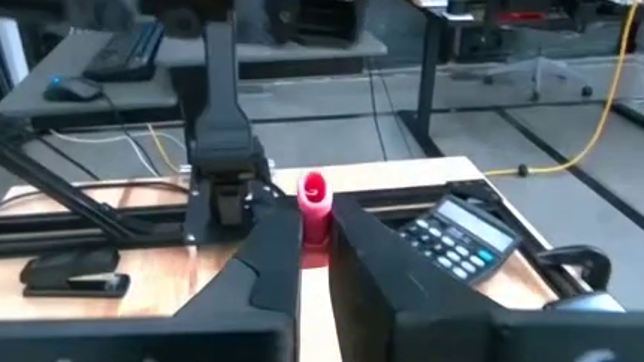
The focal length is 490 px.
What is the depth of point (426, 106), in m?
2.703
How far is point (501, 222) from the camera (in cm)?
59.5
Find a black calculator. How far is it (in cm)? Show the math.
Position in the image: (459, 235)
Edges: (426, 213), (501, 265)
Span in the image = √((501 − 426)² + (265 − 213)²) = 91 px
Physical span ≈ 11.0 cm
Distance from the camera = focal length × physical span / span in the image = 490 × 11.0 / 91 = 59.2 cm
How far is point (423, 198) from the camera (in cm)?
70.0
